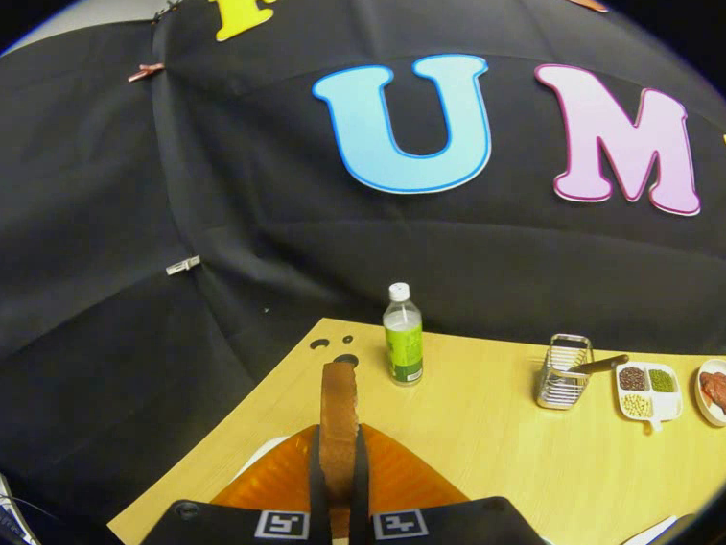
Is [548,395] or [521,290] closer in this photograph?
[548,395]

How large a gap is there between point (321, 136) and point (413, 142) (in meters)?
0.198

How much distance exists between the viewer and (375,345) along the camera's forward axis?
66.9 centimetres

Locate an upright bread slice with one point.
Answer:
[339, 413]

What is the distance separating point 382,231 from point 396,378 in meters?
0.346

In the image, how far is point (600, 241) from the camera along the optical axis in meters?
0.481

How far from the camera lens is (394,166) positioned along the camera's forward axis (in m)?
0.590

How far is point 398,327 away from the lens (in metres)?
0.494

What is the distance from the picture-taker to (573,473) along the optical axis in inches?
10.81

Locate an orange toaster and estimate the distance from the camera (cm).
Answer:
(277,480), 8.1 cm

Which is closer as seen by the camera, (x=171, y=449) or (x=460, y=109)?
(x=460, y=109)

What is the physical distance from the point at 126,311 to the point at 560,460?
957 mm

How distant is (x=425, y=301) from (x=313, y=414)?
0.374 meters

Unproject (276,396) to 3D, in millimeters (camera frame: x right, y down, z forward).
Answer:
(-164, 270, 540)

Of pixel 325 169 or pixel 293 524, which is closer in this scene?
pixel 293 524

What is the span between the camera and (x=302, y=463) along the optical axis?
0.095 meters

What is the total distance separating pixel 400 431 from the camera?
0.430 metres

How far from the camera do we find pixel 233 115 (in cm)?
65.6

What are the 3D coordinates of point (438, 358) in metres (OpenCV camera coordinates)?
(0.155, 0.194, 0.598)
